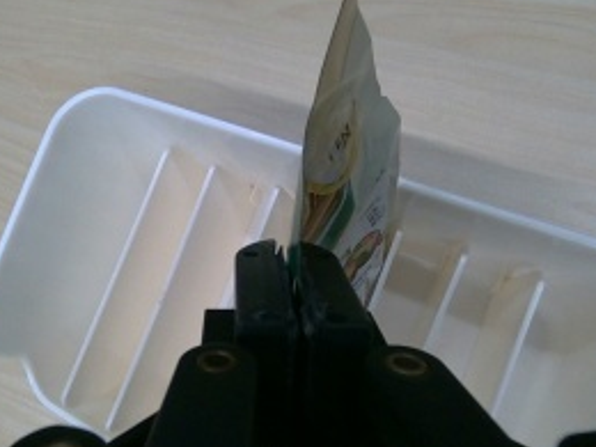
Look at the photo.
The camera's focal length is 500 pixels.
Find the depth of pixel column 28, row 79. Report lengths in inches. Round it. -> That's 12 in.
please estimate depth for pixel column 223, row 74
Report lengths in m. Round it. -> 0.29 m or so.
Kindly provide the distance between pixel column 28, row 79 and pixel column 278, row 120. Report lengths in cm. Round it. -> It's about 18 cm.
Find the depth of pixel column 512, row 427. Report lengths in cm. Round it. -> Approximately 23 cm.
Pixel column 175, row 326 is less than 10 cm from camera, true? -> no
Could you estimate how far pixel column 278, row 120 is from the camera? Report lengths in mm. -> Looks like 283 mm.
